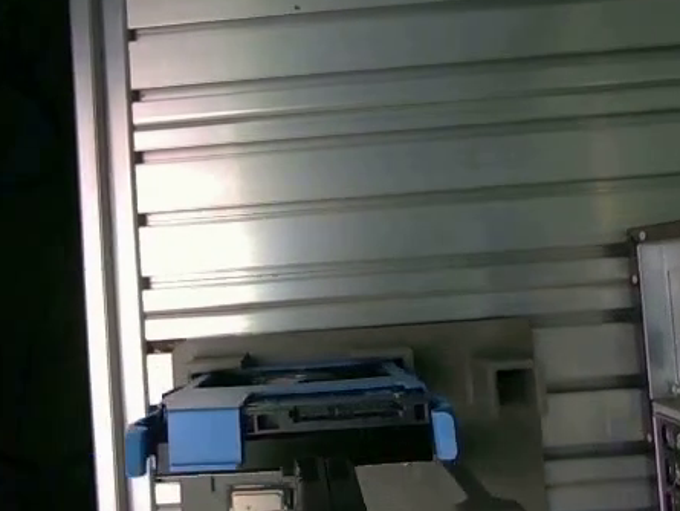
Prompt: Who's farther from the camera here, the disk @ <329, 412> or the grey holder @ <482, 383>? Return JSON.
Response: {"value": "grey holder"}

Prompt: What is the depth value of the spot at <52, 159> in meters? Return JSON.
Response: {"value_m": 1.176}

Prompt: Is the distance from the camera to the spot at <312, 407> greater than the distance to the spot at <445, 181>? Return JSON.
Response: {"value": false}

Prompt: At what distance from the camera does the spot at <303, 118> appear in meters? Return JSON.
Response: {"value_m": 0.376}

Prompt: the camera and the spot at <259, 262> more than 0.54 meters apart? Return JSON.
Response: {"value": false}

Prompt: What's the distance between the spot at <312, 407> and the disk @ <329, 412> in meters? Return JSON.
Response: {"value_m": 0.007}

